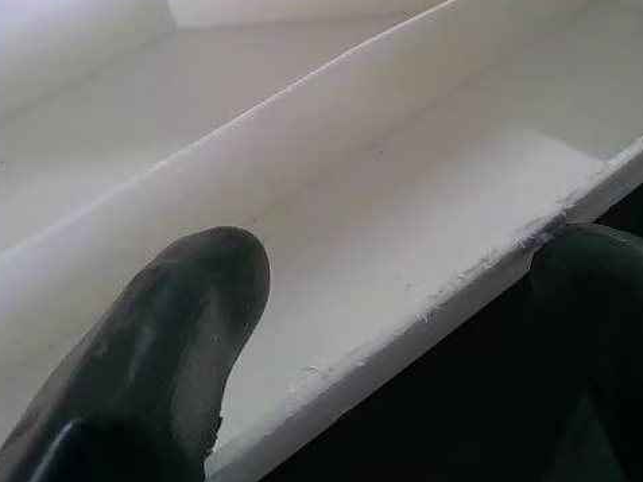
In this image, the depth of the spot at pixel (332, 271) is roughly 14 cm.
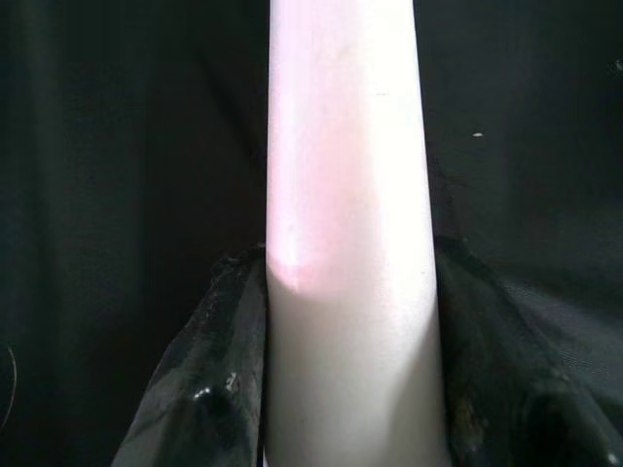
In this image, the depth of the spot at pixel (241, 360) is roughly 6 cm.
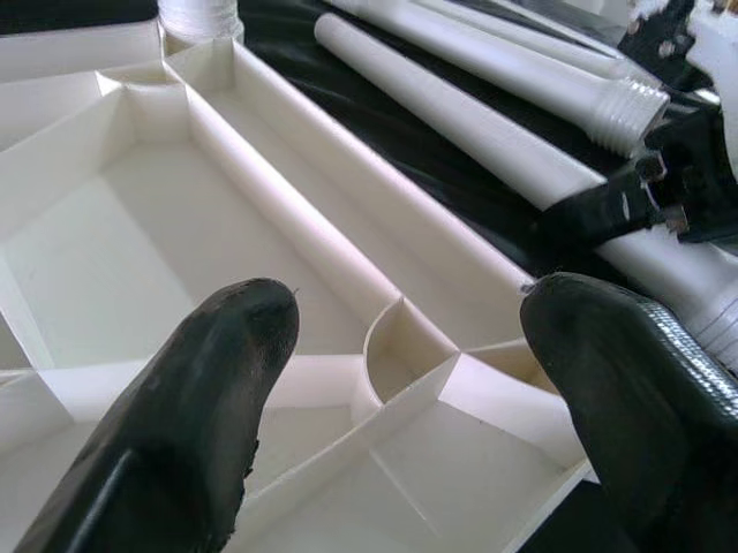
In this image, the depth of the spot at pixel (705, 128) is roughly 19 cm.
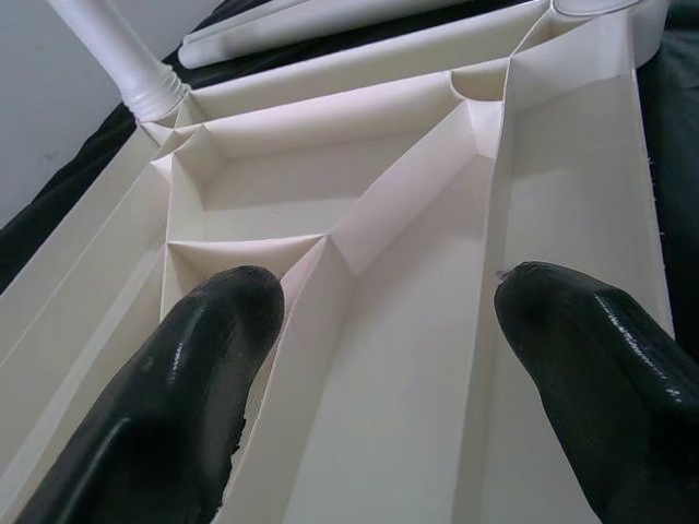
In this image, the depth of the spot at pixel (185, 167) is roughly 28 cm.
